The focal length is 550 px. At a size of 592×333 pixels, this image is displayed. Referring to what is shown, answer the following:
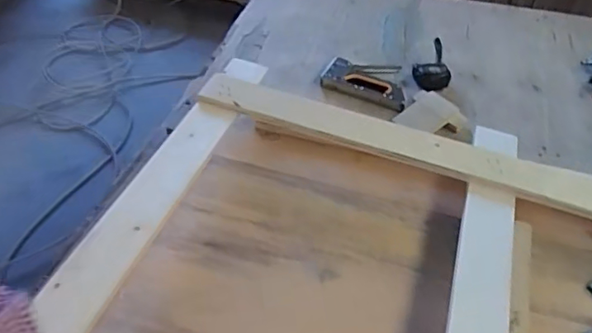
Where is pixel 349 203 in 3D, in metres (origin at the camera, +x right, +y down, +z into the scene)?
(0.083, 0.058, 0.854)

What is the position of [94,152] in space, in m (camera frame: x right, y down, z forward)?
(-0.647, -0.045, 1.781)

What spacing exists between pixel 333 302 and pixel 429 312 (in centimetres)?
12.3

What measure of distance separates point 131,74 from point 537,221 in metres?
1.681

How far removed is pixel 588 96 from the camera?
107.5 centimetres

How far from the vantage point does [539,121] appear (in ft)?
3.381

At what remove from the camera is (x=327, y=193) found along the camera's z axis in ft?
2.842

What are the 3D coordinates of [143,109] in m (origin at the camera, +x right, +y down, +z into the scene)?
(-0.544, -0.203, 1.975)

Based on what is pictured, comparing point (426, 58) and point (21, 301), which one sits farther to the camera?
point (426, 58)

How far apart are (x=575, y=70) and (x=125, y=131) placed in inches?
55.14

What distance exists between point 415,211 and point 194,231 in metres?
0.334

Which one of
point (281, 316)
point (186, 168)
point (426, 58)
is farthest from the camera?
point (426, 58)

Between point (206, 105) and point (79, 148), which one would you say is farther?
point (79, 148)

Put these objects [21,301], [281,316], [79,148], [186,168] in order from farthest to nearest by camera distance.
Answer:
1. [79,148]
2. [186,168]
3. [281,316]
4. [21,301]

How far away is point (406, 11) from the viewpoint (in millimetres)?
1316

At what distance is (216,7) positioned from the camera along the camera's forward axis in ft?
7.612

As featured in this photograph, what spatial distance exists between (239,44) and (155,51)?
3.631ft

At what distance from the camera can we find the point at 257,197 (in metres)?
0.857

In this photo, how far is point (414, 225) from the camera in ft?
2.723

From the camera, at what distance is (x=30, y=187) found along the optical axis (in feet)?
5.700

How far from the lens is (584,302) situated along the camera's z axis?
737 mm

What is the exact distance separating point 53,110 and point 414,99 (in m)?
1.453

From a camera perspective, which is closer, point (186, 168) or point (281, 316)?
point (281, 316)
